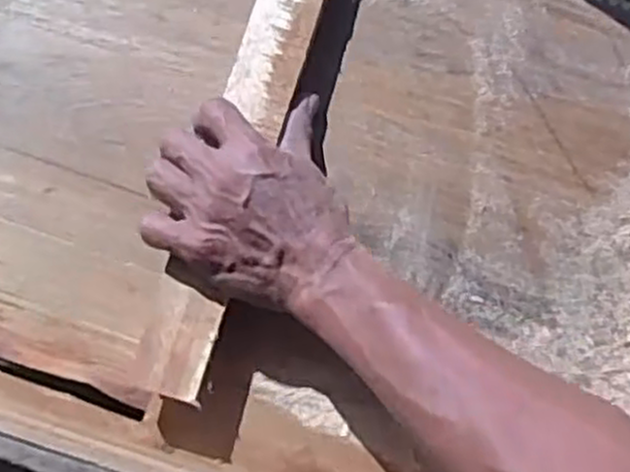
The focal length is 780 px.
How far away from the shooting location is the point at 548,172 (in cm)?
51.1

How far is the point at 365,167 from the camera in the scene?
1.651 feet

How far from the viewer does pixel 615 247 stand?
1.659 ft

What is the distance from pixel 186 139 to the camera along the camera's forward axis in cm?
44.3

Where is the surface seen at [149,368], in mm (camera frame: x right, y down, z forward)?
(-94, 75, 443)

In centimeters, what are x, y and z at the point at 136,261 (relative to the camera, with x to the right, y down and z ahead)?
(-11.2, 1.5, 48.3)

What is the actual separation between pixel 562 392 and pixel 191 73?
0.986 feet

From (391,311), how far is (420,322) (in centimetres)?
1.6

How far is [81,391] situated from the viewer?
0.475 metres

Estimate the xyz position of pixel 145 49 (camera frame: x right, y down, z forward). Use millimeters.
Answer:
(-113, -124, 506)

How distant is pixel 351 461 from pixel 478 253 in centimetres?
15.2

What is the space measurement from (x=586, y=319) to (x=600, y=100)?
147mm

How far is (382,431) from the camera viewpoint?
480 millimetres

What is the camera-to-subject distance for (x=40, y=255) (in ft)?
1.589

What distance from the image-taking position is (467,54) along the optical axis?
0.521 meters

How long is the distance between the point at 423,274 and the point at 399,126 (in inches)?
3.86

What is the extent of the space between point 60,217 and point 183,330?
11.6 centimetres

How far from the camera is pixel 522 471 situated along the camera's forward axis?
1.110ft
